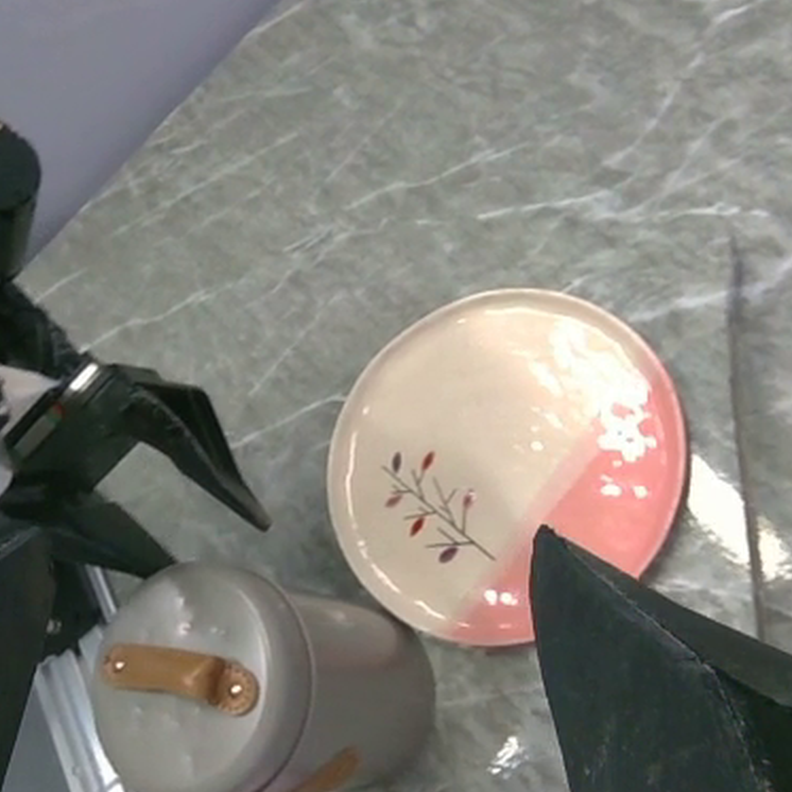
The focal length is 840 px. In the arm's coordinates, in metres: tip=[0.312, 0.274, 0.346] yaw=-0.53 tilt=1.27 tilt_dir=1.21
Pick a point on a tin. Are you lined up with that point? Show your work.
Tin: pixel (257, 689)
Going straight down, the gripper lands at: (636, 684)
Error right in the picture ≈ -0.120 m
Error up in the picture ≈ -0.009 m
Picture right, in the arm's axes = (cos(yaw), sin(yaw)) = (cos(-0.53), sin(-0.53)) = (0.863, -0.506)
Picture up, in the arm's axes = (-sin(yaw), cos(yaw)) = (0.506, 0.863)
Move = error right * picture right + error up * picture up = -0.120 * (0.863, -0.506) + (-0.009) * (0.506, 0.863) = (-0.108, 0.053) m
Target = tip + move = (0.312, 0.274) + (-0.108, 0.053) = (0.204, 0.327) m
Distance to move = sqrt((-0.108)^2 + 0.053^2) = 0.120 m
Lined up (within 0.02 m)? 0.120 >= 0.02, so no
